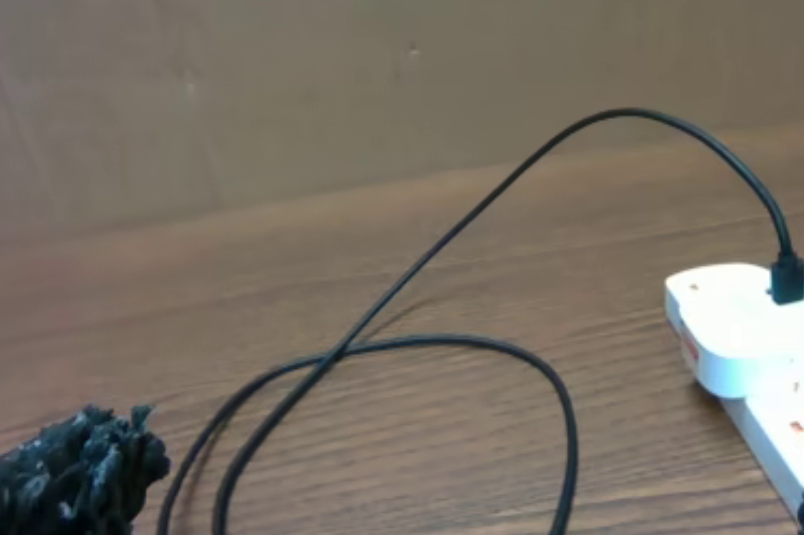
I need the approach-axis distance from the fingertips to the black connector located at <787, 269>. About 19.0 cm.
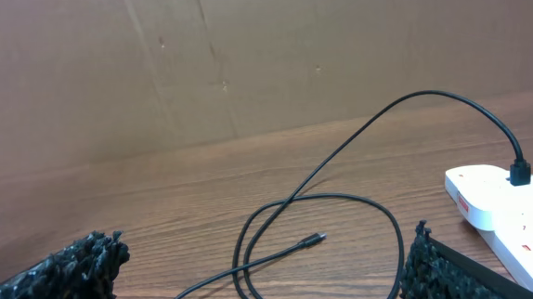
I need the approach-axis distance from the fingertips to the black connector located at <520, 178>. About 15.3 cm.
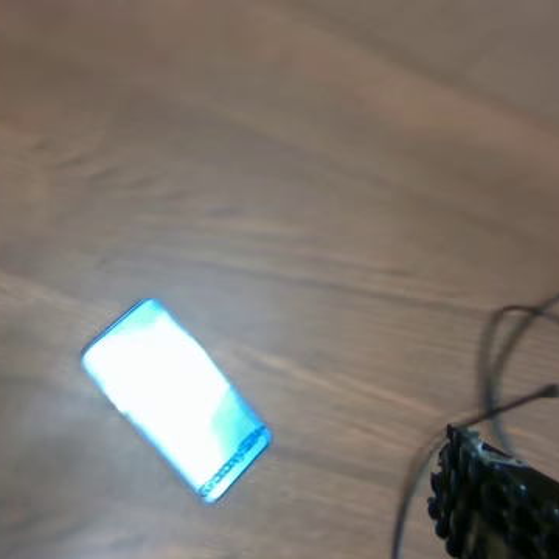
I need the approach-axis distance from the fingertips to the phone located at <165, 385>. About 25.5 cm.
